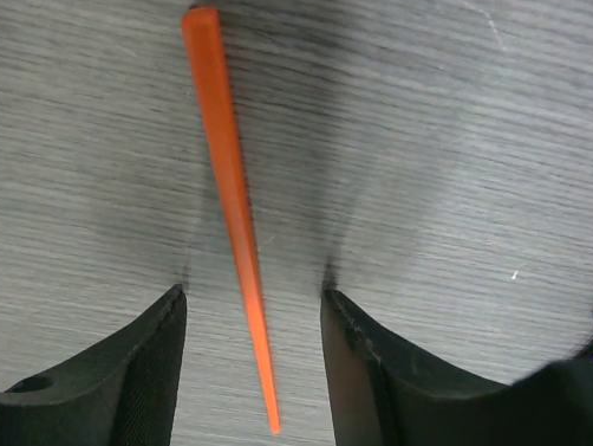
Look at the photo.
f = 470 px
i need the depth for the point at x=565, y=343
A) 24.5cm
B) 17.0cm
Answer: B) 17.0cm
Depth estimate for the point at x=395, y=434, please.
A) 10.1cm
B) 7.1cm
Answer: B) 7.1cm
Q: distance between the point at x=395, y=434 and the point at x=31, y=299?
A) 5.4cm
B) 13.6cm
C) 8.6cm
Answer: B) 13.6cm
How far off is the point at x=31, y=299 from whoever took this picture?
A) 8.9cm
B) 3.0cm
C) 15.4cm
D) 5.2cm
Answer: C) 15.4cm
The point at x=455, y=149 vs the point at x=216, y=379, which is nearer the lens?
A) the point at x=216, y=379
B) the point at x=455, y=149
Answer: B) the point at x=455, y=149
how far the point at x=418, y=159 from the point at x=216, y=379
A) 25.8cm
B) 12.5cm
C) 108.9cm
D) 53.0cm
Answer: B) 12.5cm
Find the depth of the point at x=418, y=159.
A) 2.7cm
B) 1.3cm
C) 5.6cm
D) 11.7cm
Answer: D) 11.7cm
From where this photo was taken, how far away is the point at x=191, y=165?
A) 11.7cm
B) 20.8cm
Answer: A) 11.7cm
